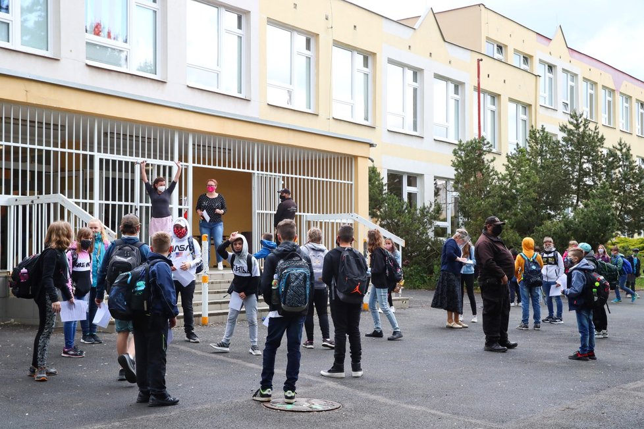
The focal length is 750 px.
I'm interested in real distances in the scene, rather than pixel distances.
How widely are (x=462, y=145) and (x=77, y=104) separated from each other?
1329 centimetres

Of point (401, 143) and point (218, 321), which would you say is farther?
point (401, 143)

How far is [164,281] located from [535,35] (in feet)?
101

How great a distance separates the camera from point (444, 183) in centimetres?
2662

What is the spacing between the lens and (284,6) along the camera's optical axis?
64.3ft

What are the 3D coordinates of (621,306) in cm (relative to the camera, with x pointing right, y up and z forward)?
(791, -242, 1973)

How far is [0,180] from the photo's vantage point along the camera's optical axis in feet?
47.8

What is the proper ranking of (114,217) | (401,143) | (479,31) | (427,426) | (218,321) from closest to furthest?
(427,426)
(218,321)
(114,217)
(401,143)
(479,31)

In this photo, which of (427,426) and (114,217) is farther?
(114,217)

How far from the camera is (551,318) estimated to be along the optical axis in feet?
48.3

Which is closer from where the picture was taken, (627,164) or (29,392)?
(29,392)

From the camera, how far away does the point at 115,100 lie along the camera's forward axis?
13.6 meters

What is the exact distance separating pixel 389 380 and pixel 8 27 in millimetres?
9958

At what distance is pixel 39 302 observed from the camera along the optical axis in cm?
790

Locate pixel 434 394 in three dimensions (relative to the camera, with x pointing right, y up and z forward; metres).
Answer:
(1.16, -1.87, 7.76)

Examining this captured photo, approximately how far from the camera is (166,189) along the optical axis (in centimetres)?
1270

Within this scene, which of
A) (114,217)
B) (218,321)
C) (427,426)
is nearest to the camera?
(427,426)

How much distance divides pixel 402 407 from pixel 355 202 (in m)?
11.9

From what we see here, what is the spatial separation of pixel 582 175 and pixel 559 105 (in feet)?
33.9

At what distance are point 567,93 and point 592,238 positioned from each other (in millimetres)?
16113

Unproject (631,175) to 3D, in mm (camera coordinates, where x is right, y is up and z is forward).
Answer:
(10649, 1347, 25719)

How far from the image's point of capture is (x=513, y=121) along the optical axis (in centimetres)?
3111

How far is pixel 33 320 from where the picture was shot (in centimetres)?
1170
